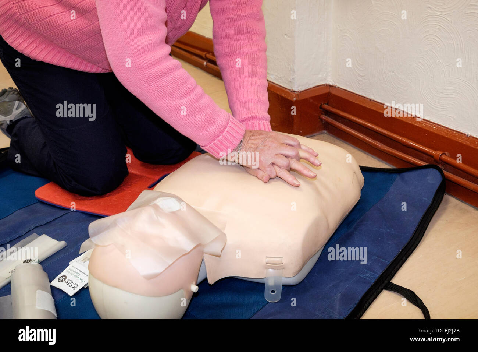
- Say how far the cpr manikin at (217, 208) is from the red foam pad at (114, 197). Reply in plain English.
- Straight-line distance, the cpr manikin at (217, 208) to the red foam pad at (114, 197): 15.4in.
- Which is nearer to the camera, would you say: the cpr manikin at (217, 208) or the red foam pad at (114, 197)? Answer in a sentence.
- From the camera's viewpoint, the closer of the cpr manikin at (217, 208) and the red foam pad at (114, 197) is the cpr manikin.
